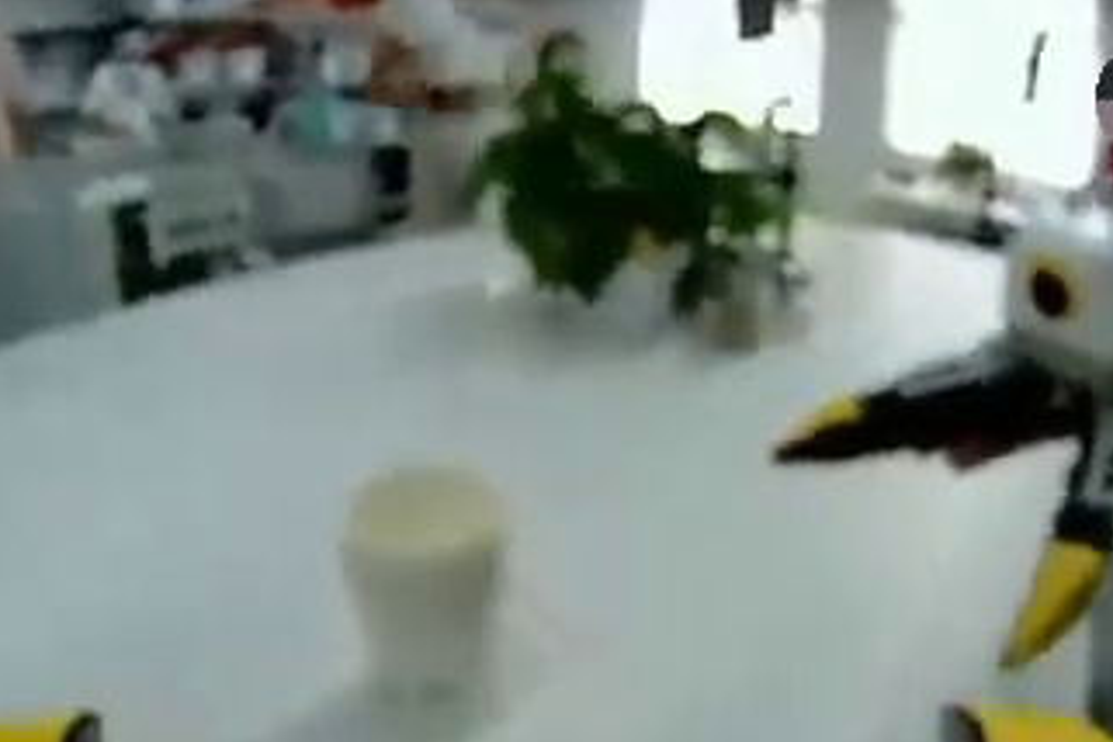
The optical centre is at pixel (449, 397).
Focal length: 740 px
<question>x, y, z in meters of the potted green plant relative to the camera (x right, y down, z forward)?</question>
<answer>(0.147, -0.228, 0.761)</answer>
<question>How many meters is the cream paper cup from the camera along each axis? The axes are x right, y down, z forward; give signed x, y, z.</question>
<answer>(-0.030, 0.069, 0.292)</answer>
